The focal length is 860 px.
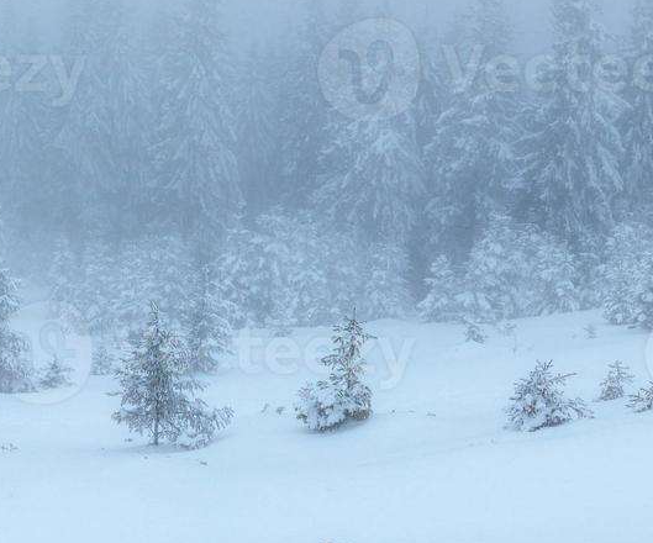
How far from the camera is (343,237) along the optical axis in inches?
1440

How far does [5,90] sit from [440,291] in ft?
85.9

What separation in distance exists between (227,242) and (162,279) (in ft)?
12.0

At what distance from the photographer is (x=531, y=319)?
101 ft

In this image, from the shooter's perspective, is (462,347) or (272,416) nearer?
(272,416)

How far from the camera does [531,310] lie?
32.0 m

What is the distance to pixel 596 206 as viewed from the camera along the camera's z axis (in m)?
34.9

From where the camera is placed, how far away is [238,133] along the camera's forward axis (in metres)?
42.8

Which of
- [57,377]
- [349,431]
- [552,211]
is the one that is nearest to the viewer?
[349,431]

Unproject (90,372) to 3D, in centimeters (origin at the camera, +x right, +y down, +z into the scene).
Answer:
(-775, 327, 2766)

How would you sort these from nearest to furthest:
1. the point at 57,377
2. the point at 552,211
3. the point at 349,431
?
1. the point at 349,431
2. the point at 57,377
3. the point at 552,211

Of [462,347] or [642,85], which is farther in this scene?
[642,85]

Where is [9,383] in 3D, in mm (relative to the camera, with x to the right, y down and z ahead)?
(-9169, 3180, 24117)

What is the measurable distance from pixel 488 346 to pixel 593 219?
424 inches

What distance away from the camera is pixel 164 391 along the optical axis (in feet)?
54.3

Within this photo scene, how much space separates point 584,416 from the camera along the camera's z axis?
1507 centimetres

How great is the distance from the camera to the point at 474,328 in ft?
91.2

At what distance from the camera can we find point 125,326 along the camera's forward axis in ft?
108

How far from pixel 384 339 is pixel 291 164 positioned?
14207 millimetres

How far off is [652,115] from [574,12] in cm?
523

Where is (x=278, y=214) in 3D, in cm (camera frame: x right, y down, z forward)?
(-213, -248, 3822)

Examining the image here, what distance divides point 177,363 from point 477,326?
13770 millimetres
